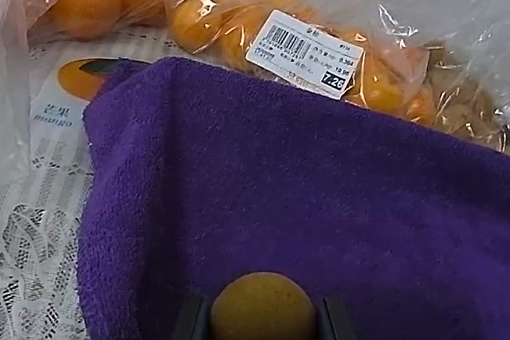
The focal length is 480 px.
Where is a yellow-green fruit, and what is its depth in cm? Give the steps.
Pixel: (262, 318)
Opposite edges: (211, 322), (315, 322)
Apparent size = 315 - 211 = 104 px
Physical size ~ 2.5 cm
Distance = focal length * physical size / apparent size = 480 * 2.5 / 104 = 11.5 cm
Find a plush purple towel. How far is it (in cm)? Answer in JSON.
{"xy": [506, 283], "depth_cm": 21.0}
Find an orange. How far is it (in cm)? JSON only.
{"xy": [88, 7], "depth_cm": 23.0}
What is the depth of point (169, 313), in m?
0.138
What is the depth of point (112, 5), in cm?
24.2
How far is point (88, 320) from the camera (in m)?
0.102
